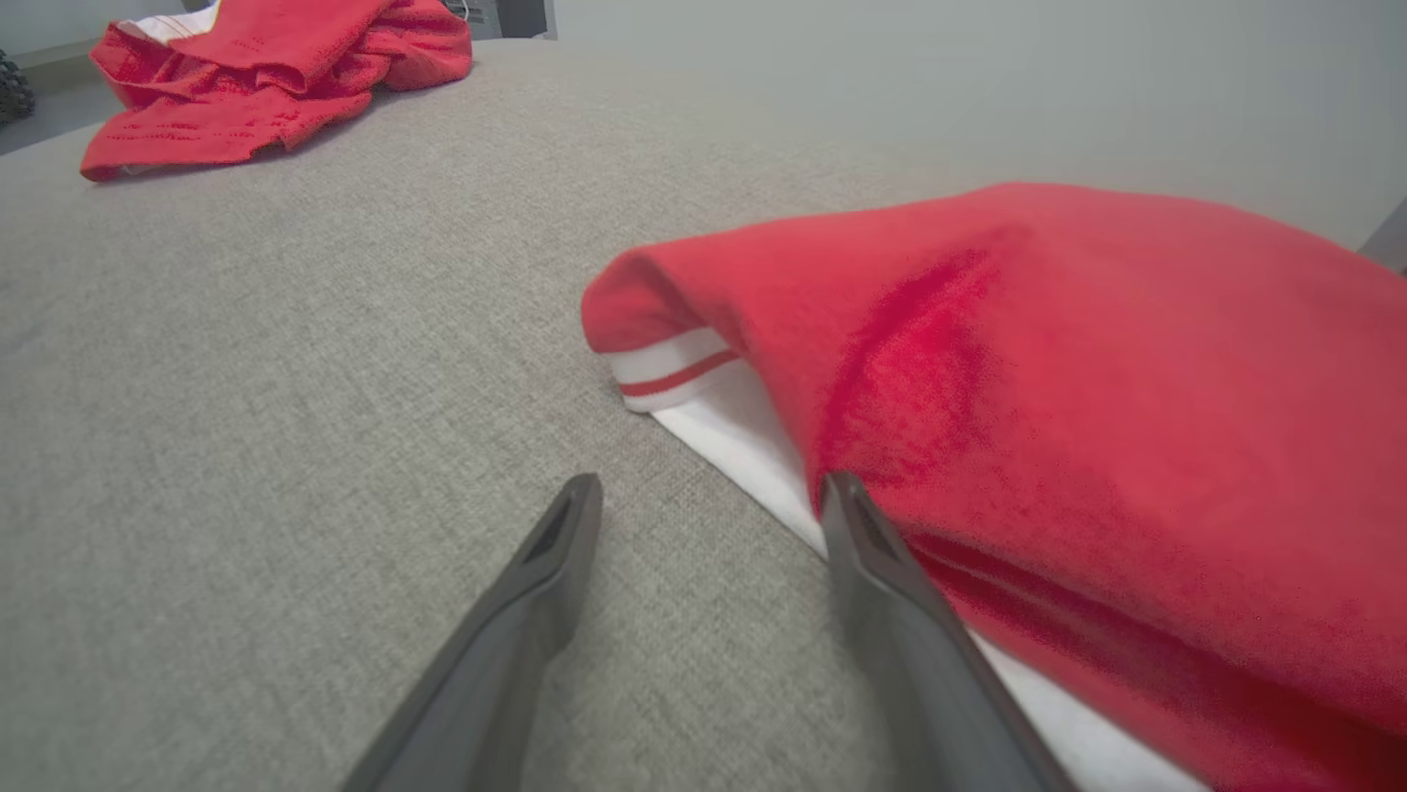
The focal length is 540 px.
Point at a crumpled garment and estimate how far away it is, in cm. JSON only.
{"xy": [276, 66], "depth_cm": 23.3}
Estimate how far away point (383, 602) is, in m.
0.095
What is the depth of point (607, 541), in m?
0.099
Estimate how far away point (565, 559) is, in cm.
8.1
